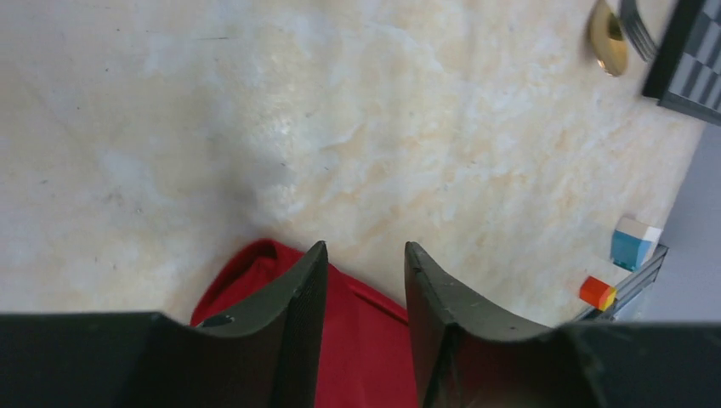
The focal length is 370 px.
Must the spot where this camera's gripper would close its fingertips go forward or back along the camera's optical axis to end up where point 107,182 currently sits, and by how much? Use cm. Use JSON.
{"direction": "back", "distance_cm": 2.1}

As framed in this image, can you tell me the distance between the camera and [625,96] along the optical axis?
350 mm

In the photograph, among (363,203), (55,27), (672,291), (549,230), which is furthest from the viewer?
(672,291)

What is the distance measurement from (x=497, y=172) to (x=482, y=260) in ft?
0.252

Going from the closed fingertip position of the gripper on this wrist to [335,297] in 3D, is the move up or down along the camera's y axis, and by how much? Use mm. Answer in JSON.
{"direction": "down", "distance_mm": 33}

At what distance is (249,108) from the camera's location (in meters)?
0.149

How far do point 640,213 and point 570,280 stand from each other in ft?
0.583

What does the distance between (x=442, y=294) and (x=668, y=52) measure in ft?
1.344

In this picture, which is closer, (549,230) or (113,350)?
(113,350)

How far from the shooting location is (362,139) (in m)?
0.187

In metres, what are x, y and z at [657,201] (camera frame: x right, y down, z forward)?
(0.438, -0.003, 0.546)

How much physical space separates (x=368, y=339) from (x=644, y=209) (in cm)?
49.8

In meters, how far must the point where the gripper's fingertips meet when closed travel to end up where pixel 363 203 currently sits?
0.057

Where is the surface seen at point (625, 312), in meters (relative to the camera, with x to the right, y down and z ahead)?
(0.465, 0.195, 0.653)

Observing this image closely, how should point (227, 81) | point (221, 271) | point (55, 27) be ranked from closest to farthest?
point (55, 27) → point (227, 81) → point (221, 271)

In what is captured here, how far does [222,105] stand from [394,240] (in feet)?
0.425

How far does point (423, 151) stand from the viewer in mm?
216

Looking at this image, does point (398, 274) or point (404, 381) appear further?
point (404, 381)

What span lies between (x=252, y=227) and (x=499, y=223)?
0.672 feet

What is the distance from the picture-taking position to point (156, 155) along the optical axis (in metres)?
0.135

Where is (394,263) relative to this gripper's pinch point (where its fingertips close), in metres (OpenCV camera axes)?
(0.018, 0.019, 0.087)

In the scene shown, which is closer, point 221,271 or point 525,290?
point 221,271

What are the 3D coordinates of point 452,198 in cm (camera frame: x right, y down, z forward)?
(5.8, -0.4, 24.9)

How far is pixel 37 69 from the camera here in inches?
4.25

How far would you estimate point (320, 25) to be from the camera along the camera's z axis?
15.3 cm

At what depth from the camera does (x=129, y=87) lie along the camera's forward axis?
4.82 inches

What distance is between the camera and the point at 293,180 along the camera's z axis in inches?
6.79
